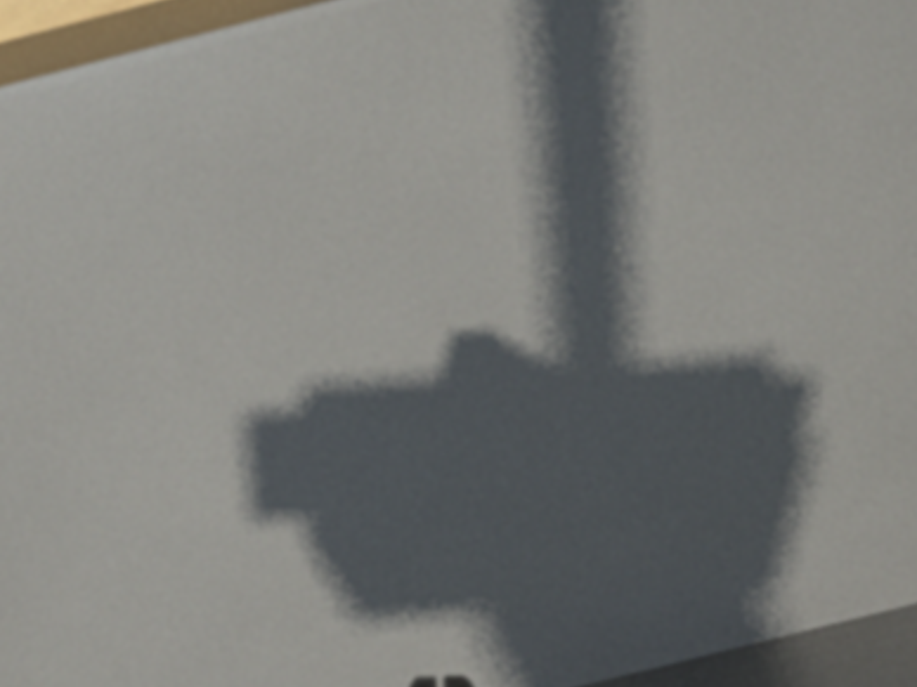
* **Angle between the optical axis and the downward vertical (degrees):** 30
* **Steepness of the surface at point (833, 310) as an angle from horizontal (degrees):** 0
